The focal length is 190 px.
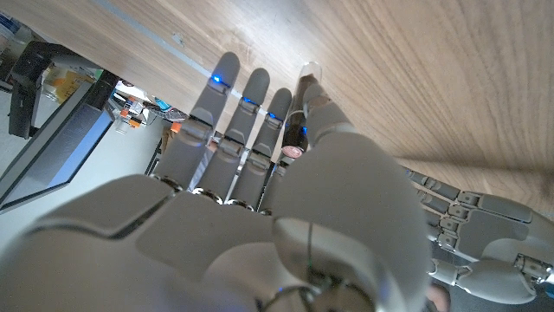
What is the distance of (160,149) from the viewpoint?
175.4 centimetres

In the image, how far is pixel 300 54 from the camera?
8.21 inches

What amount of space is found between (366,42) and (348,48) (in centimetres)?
1.7

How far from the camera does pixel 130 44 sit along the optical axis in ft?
1.011

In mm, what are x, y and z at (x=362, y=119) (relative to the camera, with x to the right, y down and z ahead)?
(129, -55, 278)

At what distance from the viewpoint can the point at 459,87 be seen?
0.180 meters

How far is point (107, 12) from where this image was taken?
25.6 centimetres

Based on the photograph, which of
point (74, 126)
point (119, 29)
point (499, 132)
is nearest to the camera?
point (499, 132)

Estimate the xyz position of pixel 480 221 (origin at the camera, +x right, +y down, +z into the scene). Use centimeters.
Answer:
(27.5, 7.4, 25.4)

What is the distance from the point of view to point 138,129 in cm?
197.2

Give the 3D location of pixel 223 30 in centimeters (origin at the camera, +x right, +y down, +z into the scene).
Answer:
(-5.6, -13.5, 21.6)

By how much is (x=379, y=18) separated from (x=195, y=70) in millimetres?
268

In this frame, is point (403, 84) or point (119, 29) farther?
point (119, 29)

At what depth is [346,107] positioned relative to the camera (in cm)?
26.5

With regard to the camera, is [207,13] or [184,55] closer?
[207,13]

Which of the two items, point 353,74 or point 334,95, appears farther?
point 334,95

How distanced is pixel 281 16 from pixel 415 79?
0.140 meters

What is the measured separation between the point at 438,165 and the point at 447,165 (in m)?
0.011

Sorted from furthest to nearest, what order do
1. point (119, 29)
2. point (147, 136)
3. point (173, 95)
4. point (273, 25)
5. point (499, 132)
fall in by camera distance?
point (147, 136) → point (173, 95) → point (119, 29) → point (499, 132) → point (273, 25)

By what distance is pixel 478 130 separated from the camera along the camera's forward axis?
220mm

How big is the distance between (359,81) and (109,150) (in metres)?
2.346

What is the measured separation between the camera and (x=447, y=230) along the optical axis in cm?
27.3

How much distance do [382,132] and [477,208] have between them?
15.4cm
